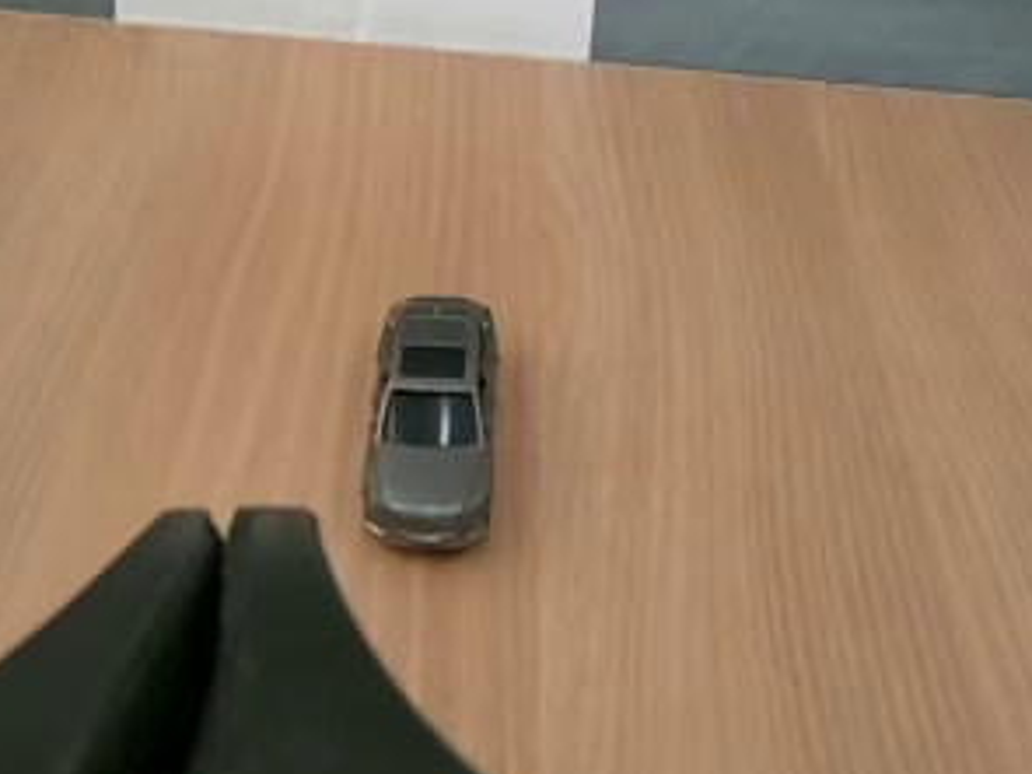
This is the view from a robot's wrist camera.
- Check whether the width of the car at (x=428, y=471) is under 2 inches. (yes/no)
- yes
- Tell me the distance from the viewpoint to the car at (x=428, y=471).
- It's 11 inches away.
